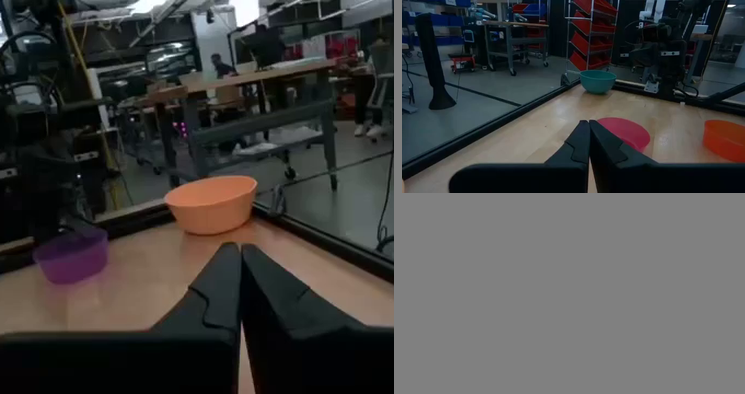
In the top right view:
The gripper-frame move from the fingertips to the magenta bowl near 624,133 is 10.6 cm to the right, 16.0 cm down and 25.8 cm forward.
